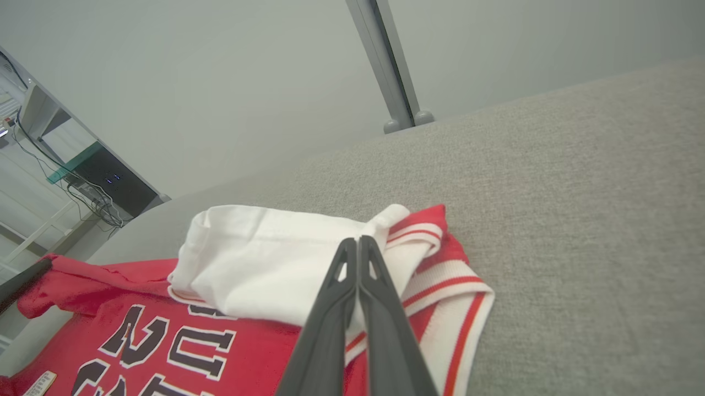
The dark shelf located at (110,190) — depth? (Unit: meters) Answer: 1.674 meters
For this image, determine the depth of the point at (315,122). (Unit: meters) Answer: 0.678 meters
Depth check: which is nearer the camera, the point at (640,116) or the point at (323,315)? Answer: The point at (323,315)
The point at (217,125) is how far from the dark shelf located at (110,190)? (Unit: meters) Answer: 1.446 meters
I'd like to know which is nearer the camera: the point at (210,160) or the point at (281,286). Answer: The point at (281,286)
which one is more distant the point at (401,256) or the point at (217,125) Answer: The point at (217,125)
